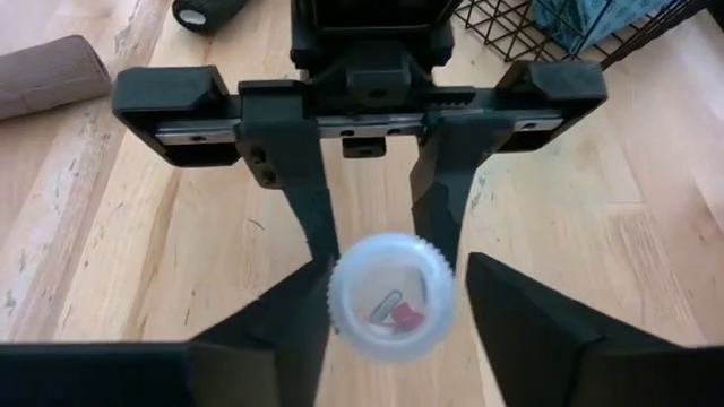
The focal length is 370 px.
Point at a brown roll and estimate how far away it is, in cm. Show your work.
Pixel: (53, 74)
Edges: (42, 44), (57, 105)
Size in pixels = √((57 − 42)² + (105 − 44)²) = 63 px
Real size ≈ 4.1 cm
Depth = focal length × real size / size in pixels = 370 × 4.1 / 63 = 24.1 cm
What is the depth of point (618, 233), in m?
0.248
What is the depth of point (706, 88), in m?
0.320
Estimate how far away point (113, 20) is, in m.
0.319
